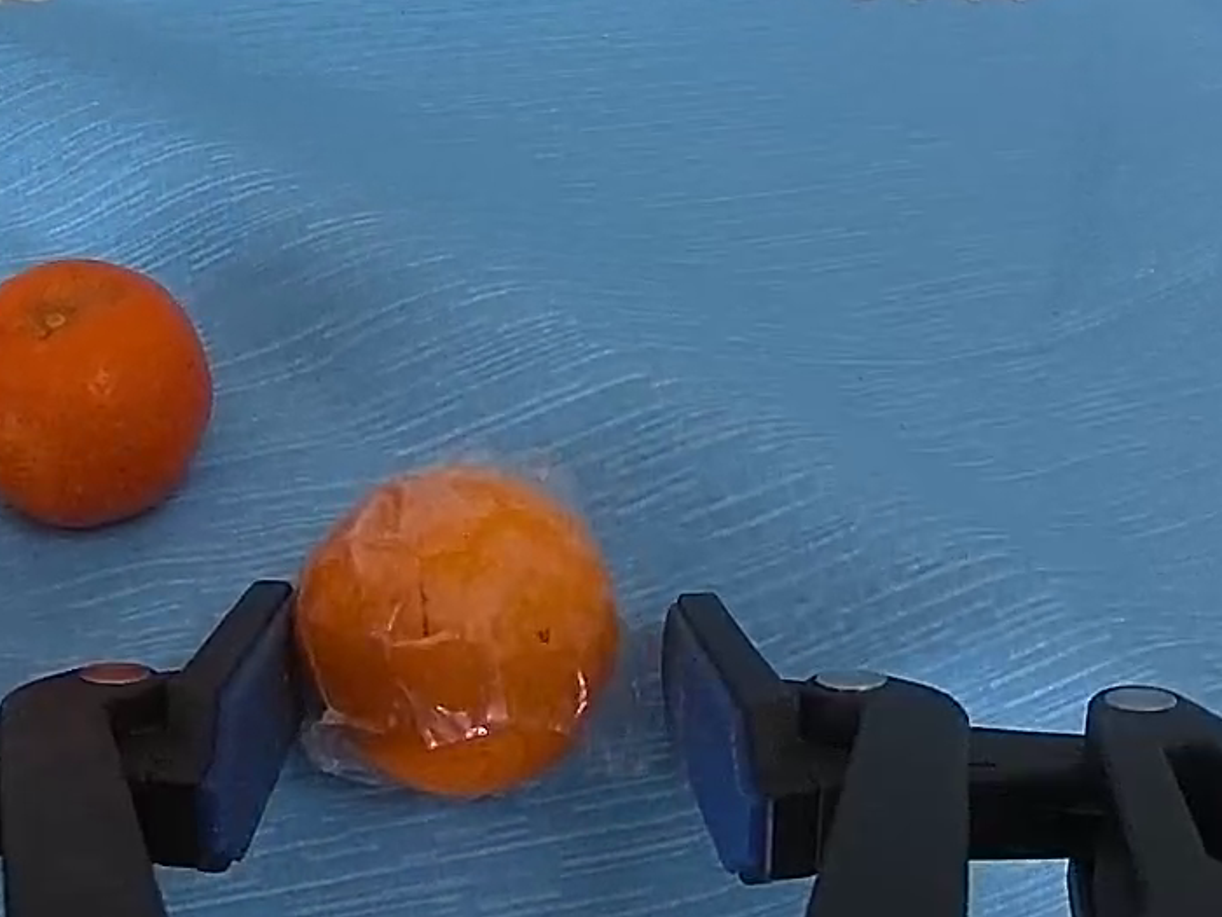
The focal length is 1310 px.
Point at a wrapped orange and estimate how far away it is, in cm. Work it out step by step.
Position in the image: (458, 629)
Edges: (414, 474), (507, 791)
Apparent size = √((507 − 414)² + (791 − 474)²) = 330 px
Real size ≈ 3.4 cm
Distance from the camera = focal length × real size / apparent size = 1310 × 3.4 / 330 = 13.5 cm
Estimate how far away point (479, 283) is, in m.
0.21
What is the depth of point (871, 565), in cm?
17.6
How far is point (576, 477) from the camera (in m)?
0.18
